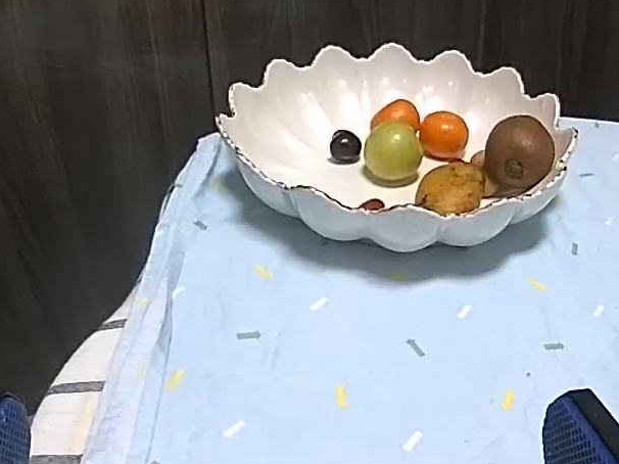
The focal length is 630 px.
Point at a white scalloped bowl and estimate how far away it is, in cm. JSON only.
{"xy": [279, 123], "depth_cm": 55.2}
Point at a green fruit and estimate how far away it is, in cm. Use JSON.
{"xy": [392, 154], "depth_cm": 48.7}
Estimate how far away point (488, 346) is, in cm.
36.9
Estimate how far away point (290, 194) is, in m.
0.412
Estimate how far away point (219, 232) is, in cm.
46.4
